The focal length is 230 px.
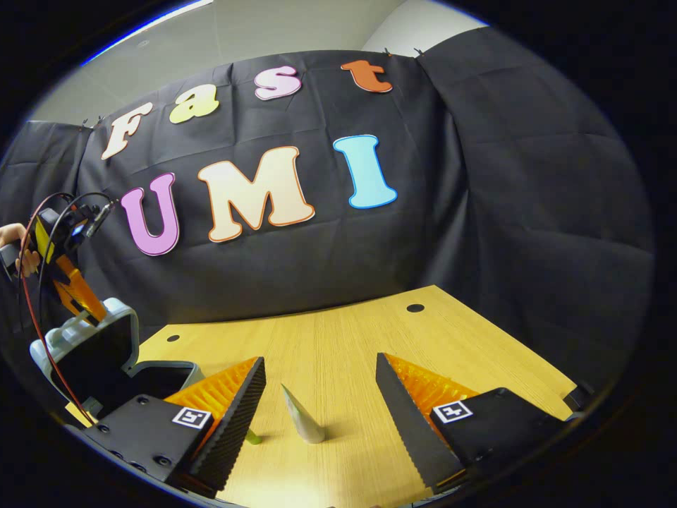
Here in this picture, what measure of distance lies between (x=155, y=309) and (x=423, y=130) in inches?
51.61

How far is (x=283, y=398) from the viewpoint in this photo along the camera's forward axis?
0.35m

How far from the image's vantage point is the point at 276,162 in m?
0.67

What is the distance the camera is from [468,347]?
0.40 metres

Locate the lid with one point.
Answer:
(100, 339)

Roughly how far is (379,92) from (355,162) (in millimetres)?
413

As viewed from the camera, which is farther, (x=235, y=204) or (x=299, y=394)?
(x=235, y=204)

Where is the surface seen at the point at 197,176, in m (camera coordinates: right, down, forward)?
(-0.478, -0.314, 0.633)

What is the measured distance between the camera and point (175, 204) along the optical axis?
62.4cm

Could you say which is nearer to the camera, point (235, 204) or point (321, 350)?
point (321, 350)

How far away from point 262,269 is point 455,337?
1.987 feet

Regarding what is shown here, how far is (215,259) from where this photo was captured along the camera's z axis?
26.55 inches

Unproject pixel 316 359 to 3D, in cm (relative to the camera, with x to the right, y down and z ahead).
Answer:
(-4.7, 28.3, 48.3)

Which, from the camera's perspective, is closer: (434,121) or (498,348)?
(498,348)

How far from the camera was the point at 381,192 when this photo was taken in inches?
28.43

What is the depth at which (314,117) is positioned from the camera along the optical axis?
0.68m

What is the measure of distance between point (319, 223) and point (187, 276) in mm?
509

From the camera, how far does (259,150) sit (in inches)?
26.23
